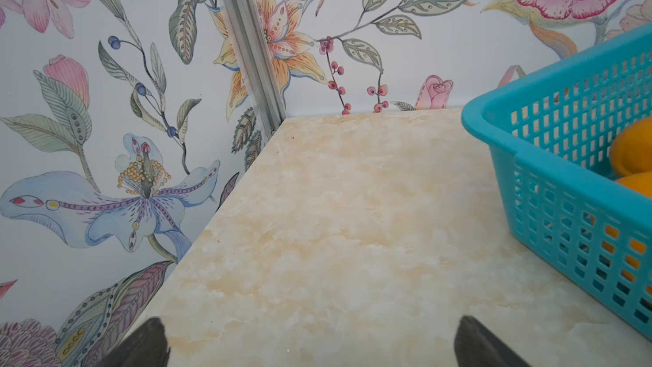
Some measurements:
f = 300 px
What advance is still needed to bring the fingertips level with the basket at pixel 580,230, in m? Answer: 0.072 metres more.
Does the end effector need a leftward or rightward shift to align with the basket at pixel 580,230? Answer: Easy: right.
